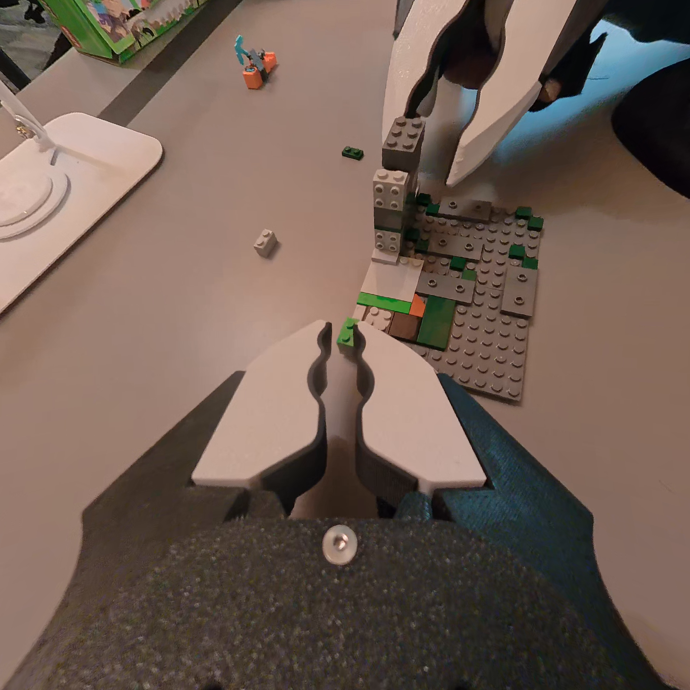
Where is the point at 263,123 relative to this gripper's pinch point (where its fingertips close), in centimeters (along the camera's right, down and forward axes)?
(-7.3, -19.5, 12.3)

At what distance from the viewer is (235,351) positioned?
18.3 centimetres

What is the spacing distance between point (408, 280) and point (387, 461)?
0.133 m

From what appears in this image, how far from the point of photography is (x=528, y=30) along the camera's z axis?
13.7cm

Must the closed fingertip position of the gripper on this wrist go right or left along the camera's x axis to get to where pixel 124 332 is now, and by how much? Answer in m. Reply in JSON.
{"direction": "left", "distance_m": 0.150}

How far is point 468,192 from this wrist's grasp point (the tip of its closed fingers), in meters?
0.148

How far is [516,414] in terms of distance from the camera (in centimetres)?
14.9

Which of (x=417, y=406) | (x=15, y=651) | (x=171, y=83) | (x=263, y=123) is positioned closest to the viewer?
(x=417, y=406)

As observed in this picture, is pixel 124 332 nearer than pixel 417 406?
No

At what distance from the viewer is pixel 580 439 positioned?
0.142 metres

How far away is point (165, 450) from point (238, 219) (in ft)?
0.669

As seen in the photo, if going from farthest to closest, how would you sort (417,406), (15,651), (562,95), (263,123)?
1. (263,123)
2. (562,95)
3. (15,651)
4. (417,406)

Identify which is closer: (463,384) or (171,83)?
(463,384)

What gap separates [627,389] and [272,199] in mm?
257

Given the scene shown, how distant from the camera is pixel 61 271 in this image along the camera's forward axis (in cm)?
22.6

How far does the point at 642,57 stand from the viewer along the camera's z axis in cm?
23.6

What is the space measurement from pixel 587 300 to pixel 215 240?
0.250 m

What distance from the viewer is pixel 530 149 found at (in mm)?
215

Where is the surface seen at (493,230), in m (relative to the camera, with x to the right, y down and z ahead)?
(0.096, -0.074, 0.187)

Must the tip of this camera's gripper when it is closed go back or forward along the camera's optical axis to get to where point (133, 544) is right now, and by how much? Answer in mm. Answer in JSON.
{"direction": "back", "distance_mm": 92}

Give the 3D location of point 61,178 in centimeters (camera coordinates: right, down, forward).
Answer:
(-25.2, -14.8, 25.7)

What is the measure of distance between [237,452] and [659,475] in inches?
7.24

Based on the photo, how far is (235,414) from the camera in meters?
0.078

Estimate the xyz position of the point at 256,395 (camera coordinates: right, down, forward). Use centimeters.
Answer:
(-2.6, 1.5, 8.5)

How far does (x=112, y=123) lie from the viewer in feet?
0.975

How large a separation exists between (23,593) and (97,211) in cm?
25.9

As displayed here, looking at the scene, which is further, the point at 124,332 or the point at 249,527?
the point at 124,332
